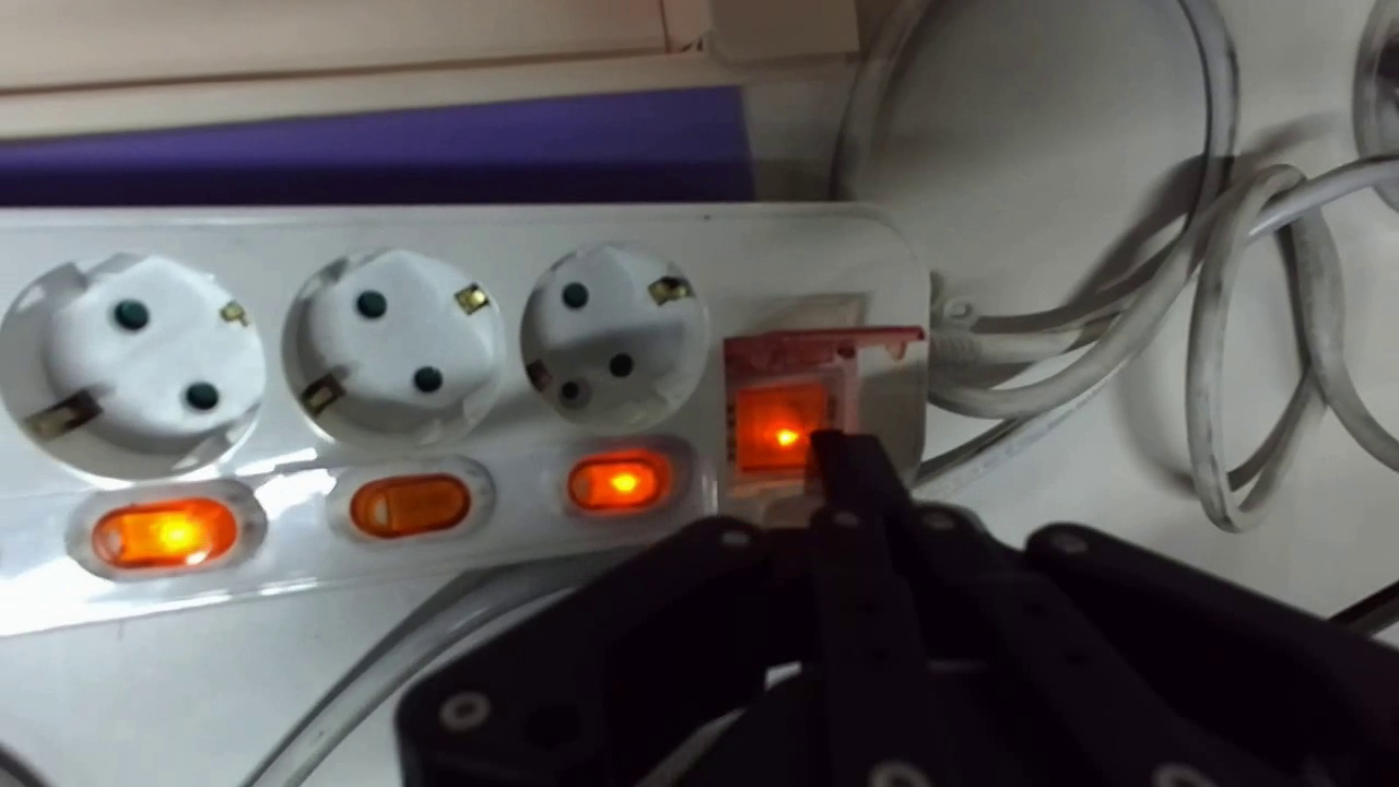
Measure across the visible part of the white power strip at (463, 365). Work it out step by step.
True span ≈ 7.3 cm
Endpoints: (462, 208), (465, 568)
Span in pixels = sqrt((465 - 462)^2 + (568 - 208)^2) = 360 px
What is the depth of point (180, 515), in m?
0.146
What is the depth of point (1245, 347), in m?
0.284
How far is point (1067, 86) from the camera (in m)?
0.240
